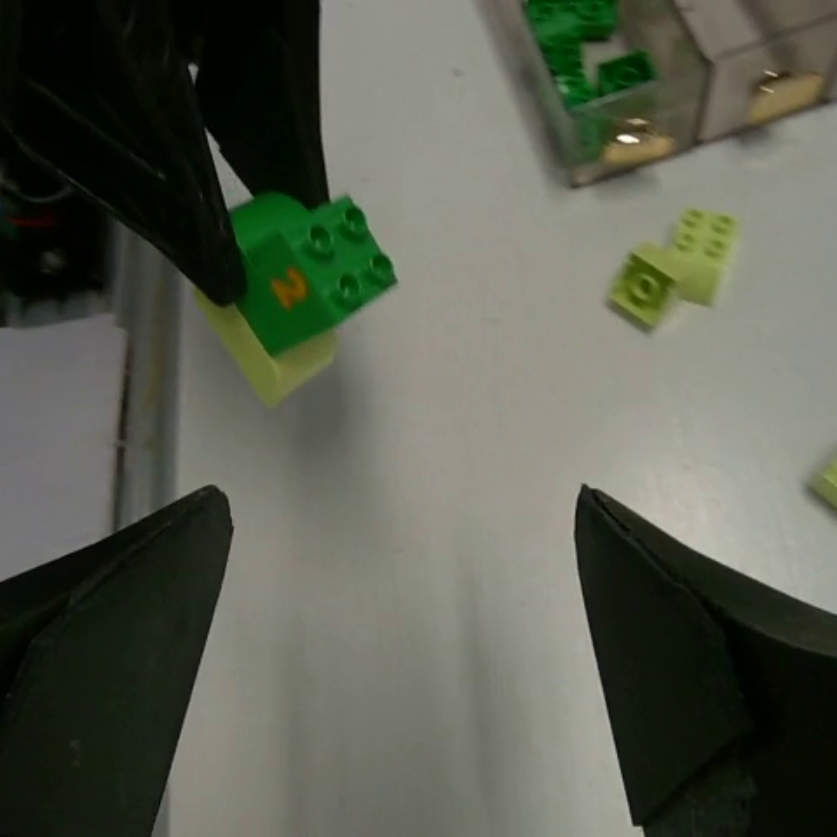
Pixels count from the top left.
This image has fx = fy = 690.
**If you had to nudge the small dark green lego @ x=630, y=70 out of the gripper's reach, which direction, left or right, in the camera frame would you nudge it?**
Right.

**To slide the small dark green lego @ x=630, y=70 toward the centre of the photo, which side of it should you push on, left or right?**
Right.

